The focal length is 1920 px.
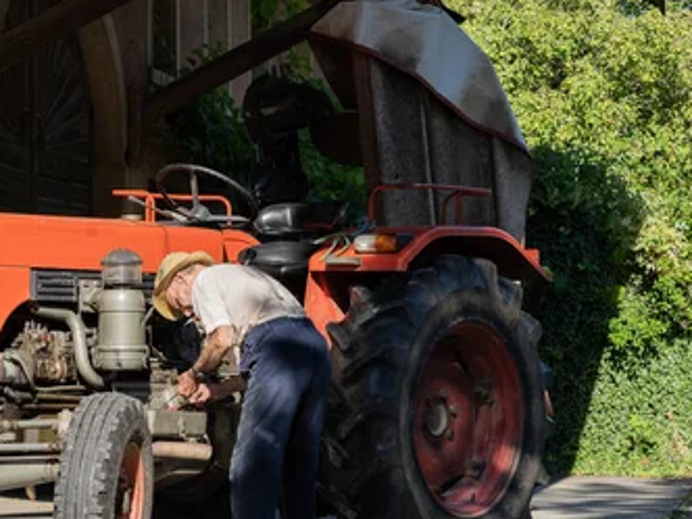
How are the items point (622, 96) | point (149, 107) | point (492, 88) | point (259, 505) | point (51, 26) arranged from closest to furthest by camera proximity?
point (259, 505) < point (492, 88) < point (51, 26) < point (149, 107) < point (622, 96)

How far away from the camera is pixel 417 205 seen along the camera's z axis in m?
10.3

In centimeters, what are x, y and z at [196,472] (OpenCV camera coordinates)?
(-58, 83, 754)

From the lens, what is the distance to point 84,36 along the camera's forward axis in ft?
49.1

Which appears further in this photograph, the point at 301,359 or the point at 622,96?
the point at 622,96

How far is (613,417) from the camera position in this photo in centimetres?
1527

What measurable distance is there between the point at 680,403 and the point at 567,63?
7549 mm

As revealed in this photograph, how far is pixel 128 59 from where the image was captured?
15.5 meters

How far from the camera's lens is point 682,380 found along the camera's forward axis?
15.2 meters

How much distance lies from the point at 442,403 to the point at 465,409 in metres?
0.17

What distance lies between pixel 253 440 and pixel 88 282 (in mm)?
1012

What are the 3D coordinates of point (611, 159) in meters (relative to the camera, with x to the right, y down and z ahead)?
(2.38, -0.90, 17.22)

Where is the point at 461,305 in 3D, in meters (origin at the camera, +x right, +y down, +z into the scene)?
(0.49, 0.19, 8.15)

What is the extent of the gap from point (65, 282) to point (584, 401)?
8.35 metres

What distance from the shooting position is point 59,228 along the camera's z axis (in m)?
7.56

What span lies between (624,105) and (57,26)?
9909 millimetres

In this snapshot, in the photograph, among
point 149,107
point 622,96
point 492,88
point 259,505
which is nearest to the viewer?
point 259,505

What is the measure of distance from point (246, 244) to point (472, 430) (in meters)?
1.29

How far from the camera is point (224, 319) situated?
7148mm

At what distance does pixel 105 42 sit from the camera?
1502cm

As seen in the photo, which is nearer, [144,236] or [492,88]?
[144,236]

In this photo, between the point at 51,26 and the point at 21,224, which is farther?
the point at 51,26

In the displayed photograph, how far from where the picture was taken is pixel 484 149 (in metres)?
10.7
